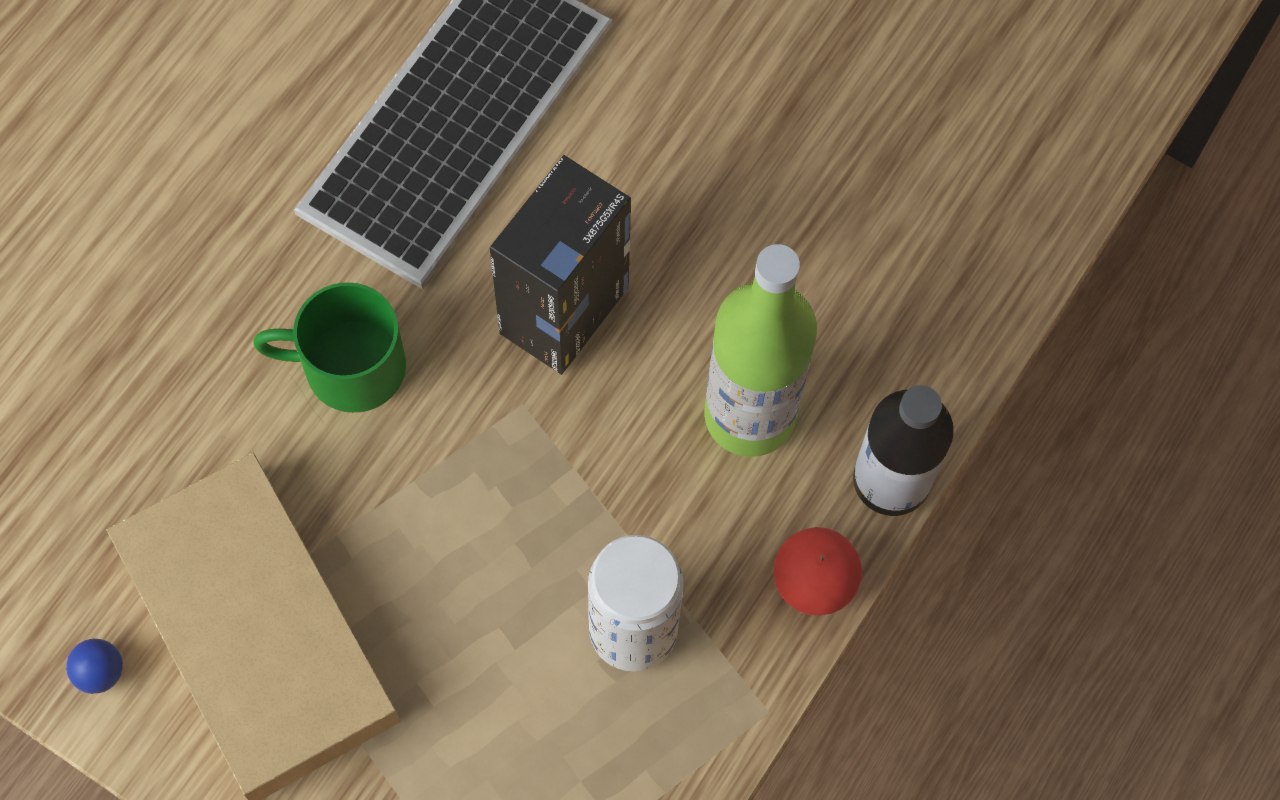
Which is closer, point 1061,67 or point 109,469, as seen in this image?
point 109,469

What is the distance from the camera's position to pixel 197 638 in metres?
1.666

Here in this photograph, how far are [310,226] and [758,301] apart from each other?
1.569 ft

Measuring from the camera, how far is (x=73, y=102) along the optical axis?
6.154 feet

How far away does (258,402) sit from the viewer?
1781mm

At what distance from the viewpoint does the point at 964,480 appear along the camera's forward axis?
252.2 centimetres

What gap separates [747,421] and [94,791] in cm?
105.3

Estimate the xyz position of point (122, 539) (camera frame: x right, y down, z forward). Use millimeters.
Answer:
(-406, 109, 1693)

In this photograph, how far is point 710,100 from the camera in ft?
6.189

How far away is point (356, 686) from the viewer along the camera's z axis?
1.655 m

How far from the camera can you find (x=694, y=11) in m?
1.918

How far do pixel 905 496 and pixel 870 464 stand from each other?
0.047m

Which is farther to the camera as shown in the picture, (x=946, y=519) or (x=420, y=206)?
(x=946, y=519)

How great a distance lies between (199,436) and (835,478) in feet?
1.713

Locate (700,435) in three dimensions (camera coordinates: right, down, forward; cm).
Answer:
(5.0, 2.9, 177.7)

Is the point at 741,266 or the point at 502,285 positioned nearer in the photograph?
the point at 502,285

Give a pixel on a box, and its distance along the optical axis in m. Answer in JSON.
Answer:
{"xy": [253, 628], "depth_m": 1.669}

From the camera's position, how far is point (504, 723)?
1690 mm
